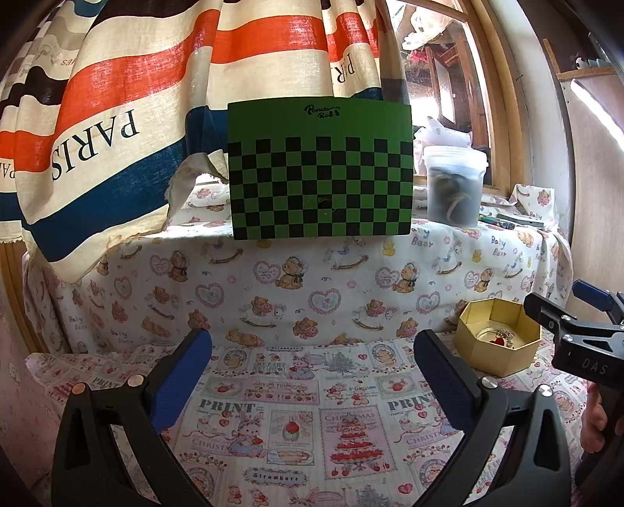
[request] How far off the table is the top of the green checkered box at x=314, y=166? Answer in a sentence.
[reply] Its top is 261 millimeters up.
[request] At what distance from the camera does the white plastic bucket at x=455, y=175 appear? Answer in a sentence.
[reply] I'd estimate 245 millimeters.
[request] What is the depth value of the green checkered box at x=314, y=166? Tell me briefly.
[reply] 198 millimeters from the camera.
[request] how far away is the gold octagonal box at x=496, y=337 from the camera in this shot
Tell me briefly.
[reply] Roughly 244 millimeters from the viewpoint.
